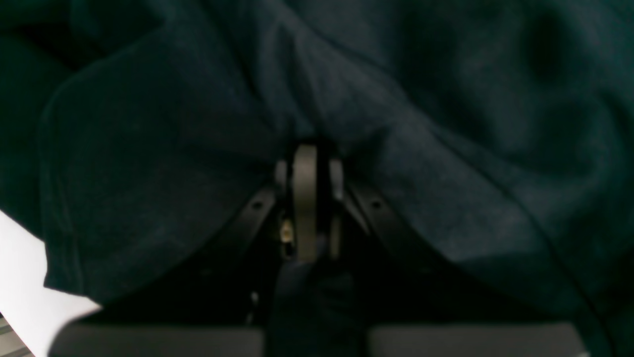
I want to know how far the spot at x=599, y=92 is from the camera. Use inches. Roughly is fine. Somewhere near 4 inches.
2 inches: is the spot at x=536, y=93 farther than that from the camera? Yep.
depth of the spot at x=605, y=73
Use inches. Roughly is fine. 4 inches or so.
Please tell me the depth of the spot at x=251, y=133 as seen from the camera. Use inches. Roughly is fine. Roughly 4 inches from the viewpoint.
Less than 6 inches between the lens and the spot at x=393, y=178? Yep.
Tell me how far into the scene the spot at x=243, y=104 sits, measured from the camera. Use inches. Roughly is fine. Depth: 4 inches.
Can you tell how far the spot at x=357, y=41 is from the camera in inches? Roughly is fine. Its depth is about 4 inches.
